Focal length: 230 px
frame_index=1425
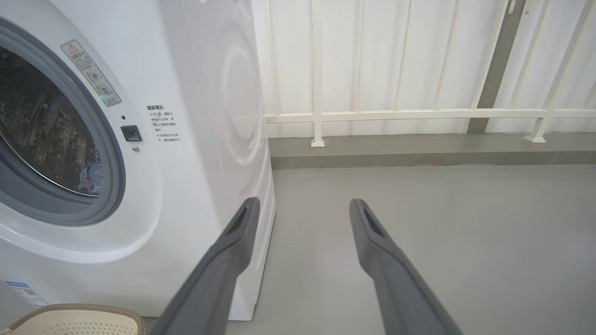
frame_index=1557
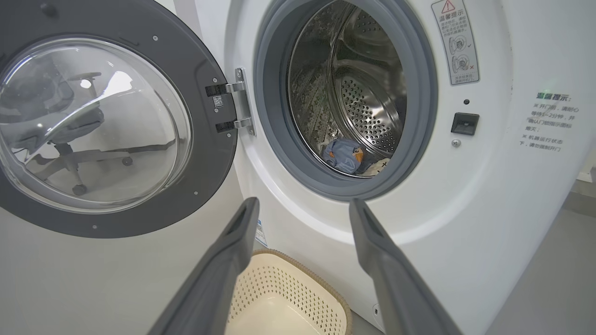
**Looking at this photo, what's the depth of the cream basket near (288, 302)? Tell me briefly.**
Somewhere near 52.9 centimeters.

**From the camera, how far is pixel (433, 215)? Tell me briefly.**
28.4 centimeters from the camera.

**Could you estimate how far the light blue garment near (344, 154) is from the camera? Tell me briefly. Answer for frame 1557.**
Roughly 52.6 centimeters.

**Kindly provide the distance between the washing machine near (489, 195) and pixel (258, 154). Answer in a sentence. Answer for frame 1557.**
I'd say 42.1 centimeters.

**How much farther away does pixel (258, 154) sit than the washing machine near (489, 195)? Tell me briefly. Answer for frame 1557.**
Roughly 30.8 centimeters farther from the camera.

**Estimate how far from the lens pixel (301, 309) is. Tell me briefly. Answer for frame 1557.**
50.7 centimeters, roughly.

